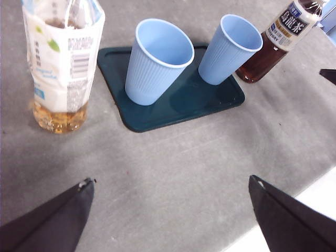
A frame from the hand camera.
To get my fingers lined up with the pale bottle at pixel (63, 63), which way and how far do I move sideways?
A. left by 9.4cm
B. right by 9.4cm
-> A. left by 9.4cm
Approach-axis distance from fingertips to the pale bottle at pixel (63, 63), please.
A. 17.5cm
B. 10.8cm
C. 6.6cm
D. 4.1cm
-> B. 10.8cm
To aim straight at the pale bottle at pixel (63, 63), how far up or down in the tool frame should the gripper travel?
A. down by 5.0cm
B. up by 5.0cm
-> B. up by 5.0cm
